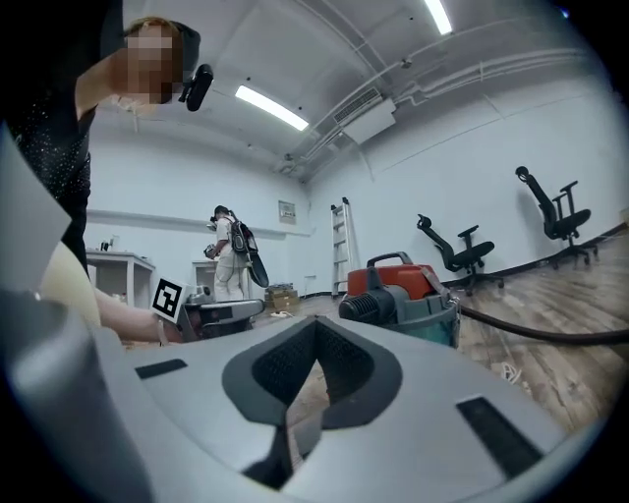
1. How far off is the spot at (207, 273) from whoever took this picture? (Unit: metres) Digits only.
1.88
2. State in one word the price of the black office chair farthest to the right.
Unknown
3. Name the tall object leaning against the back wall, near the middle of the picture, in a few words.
A ladder
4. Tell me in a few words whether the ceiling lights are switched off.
No, they're lit
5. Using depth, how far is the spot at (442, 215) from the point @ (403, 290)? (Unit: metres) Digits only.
2.36
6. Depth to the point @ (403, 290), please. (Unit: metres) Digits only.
0.29
